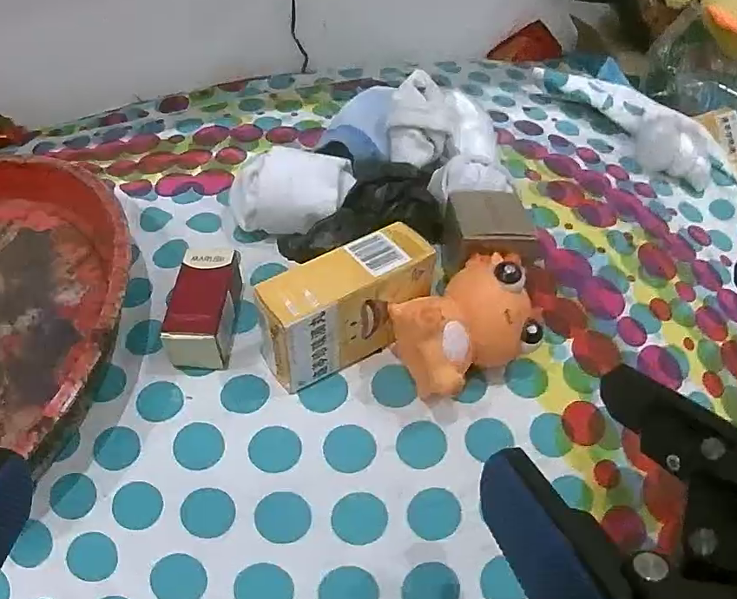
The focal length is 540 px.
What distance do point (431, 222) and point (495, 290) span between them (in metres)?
0.080

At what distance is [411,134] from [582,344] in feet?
0.566

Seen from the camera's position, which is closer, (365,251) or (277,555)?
(277,555)

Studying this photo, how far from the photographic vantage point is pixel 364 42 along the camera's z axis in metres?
0.489

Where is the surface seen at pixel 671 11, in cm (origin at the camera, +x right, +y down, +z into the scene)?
(37.5, -32.4, 48.7)

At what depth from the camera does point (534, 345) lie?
0.828ft

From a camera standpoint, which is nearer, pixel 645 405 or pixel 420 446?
pixel 645 405

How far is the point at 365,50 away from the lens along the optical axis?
0.497 metres

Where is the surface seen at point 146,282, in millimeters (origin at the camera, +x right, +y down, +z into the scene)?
(-134, -10, 303)

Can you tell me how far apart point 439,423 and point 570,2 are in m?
0.512

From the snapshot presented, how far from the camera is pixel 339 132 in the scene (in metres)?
0.347

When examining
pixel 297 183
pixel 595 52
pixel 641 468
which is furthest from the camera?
pixel 595 52

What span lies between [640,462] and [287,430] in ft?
0.593

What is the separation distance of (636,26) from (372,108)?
1.281 feet

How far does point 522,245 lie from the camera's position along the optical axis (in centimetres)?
27.9

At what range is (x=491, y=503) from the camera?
11.1 centimetres

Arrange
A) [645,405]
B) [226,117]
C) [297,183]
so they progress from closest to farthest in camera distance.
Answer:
[645,405]
[297,183]
[226,117]

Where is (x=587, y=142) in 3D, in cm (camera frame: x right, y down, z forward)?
(20.0, -13.6, 43.5)

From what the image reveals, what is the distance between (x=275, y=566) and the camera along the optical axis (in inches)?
7.93

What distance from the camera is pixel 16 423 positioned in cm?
23.0

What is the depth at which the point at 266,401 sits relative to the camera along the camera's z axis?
0.838 ft

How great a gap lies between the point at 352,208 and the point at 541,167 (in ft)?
0.608
